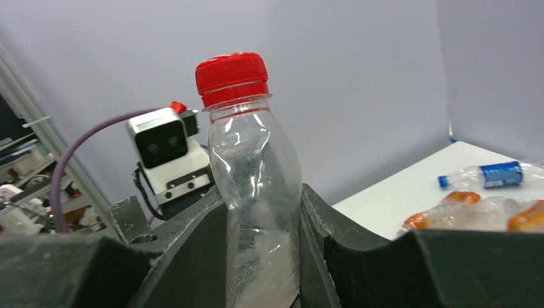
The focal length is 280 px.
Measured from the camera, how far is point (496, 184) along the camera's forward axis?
676mm

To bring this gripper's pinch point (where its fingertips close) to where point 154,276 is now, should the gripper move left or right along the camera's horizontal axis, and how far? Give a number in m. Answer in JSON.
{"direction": "left", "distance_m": 0.018}

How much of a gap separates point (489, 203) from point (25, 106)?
1021 millimetres

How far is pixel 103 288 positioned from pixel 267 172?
0.076 meters

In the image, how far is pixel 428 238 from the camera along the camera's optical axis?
3.4 centimetres

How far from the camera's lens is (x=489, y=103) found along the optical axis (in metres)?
0.756

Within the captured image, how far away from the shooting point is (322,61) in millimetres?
735

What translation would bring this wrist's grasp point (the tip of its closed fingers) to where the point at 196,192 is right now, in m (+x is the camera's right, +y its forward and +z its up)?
(-0.060, 0.092, -0.016)

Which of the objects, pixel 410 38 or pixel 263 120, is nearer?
pixel 263 120

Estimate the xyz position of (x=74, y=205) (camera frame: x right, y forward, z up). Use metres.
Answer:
(-0.544, 0.767, -0.143)

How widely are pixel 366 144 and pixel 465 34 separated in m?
0.385

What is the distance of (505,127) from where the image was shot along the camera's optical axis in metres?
0.748

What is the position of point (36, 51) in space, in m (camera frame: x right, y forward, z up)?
(-0.478, 0.563, 0.209)

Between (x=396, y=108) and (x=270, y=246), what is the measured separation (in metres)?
0.849

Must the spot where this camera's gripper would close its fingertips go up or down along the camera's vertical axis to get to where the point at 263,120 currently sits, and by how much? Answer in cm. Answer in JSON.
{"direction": "up", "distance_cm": 3.2}

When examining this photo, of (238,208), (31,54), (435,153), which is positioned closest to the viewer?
(238,208)

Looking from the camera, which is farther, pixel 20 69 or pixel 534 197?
pixel 534 197

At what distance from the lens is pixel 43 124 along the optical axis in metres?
0.584

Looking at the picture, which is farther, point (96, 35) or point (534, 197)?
point (534, 197)

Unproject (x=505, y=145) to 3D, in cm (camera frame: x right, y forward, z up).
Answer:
(65.8, 76.7, 2.3)

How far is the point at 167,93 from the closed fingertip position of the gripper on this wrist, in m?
0.581

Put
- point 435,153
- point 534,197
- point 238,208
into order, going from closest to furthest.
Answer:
1. point 238,208
2. point 534,197
3. point 435,153

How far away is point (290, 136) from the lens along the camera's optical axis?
2.563 ft

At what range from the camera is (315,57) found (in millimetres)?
725

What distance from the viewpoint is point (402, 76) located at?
816 millimetres

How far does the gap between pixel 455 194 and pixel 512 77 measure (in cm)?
32.0

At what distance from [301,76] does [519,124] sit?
1.887 feet
